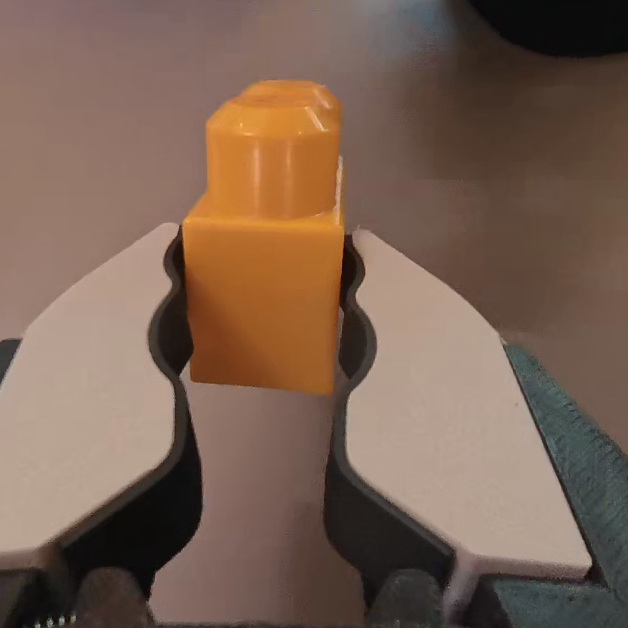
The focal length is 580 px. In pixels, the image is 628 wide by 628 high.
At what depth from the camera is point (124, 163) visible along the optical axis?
0.824 feet

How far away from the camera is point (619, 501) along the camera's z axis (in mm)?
74

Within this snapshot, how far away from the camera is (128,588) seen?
5.9cm

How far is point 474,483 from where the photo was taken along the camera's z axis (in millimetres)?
74

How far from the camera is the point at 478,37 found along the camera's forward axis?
28.7 cm

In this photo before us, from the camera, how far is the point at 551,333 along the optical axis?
22.1 cm

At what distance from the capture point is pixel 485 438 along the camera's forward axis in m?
0.080

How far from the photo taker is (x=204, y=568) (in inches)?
7.24

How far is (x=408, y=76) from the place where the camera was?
276 mm
